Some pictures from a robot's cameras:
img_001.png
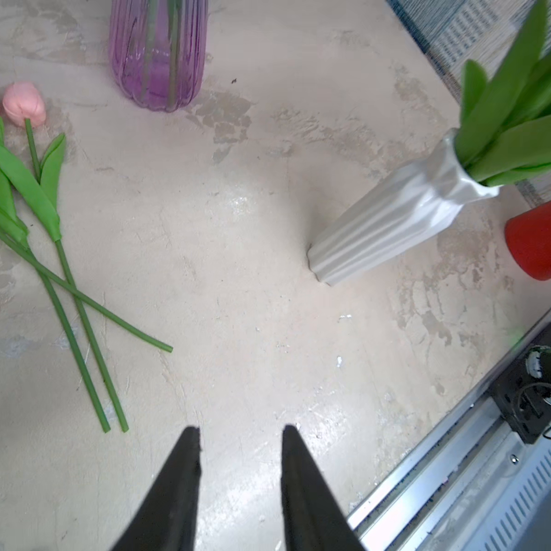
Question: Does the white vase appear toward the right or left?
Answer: Right

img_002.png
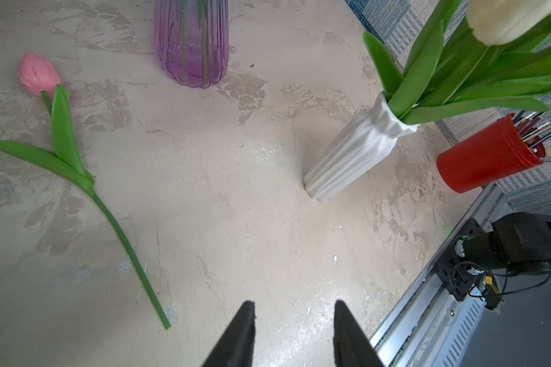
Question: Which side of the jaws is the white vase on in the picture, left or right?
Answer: Right

